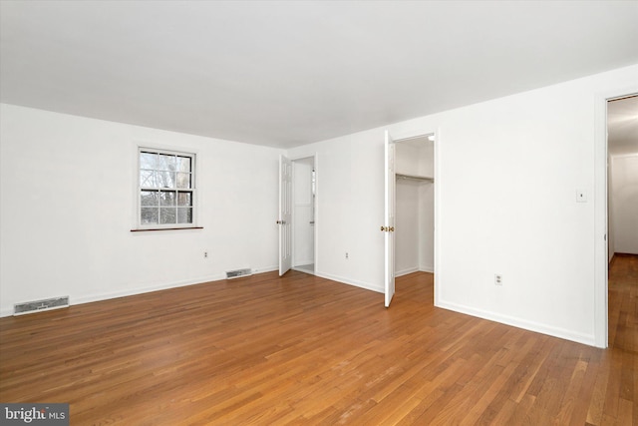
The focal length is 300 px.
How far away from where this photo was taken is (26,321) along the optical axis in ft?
11.0

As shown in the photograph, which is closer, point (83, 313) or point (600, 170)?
point (600, 170)

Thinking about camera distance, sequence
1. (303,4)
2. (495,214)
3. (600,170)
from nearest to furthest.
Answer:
(303,4)
(600,170)
(495,214)

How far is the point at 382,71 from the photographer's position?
264cm

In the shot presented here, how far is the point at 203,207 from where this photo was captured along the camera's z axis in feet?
16.6

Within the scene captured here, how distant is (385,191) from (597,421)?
2.85 meters

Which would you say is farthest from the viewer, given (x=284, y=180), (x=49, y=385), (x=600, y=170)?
(x=284, y=180)

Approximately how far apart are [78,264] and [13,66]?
2.46 meters

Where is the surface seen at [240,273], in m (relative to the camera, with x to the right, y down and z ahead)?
(-1.44, 1.12, 5.49)

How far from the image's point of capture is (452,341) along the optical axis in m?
2.79

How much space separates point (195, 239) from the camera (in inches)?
197

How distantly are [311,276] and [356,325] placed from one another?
92.6 inches

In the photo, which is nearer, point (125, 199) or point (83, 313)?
point (83, 313)

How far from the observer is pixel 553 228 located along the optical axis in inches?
115

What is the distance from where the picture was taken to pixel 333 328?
312 centimetres

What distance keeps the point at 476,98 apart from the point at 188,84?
3025 mm

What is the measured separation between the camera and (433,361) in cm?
242

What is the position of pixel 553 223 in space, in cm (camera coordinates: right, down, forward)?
(230, 11, 293)

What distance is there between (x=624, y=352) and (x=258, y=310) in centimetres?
354

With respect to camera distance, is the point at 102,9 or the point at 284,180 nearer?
the point at 102,9

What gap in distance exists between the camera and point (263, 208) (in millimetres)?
5863

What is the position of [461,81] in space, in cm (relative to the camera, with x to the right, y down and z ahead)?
(136, -126, 285)

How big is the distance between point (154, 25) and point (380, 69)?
68.6 inches
